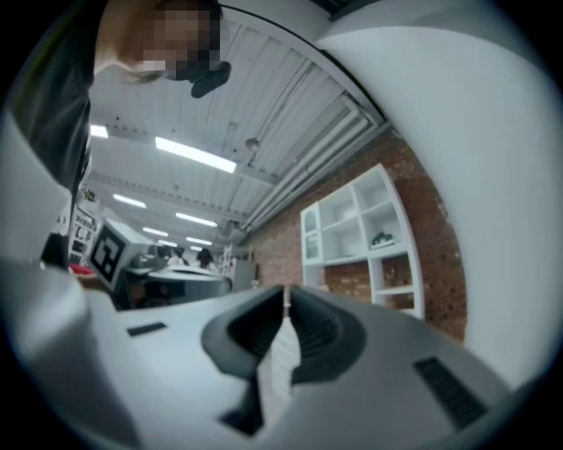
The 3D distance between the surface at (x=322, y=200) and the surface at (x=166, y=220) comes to 19.5 ft.
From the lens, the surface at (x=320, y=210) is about 4.5 ft away.
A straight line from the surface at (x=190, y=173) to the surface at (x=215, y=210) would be 4.8 ft long.
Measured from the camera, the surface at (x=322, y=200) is 4.5 ft away.
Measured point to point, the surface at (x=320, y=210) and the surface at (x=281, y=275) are 4.8 ft apart.
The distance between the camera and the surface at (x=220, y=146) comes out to 6.0 ft.
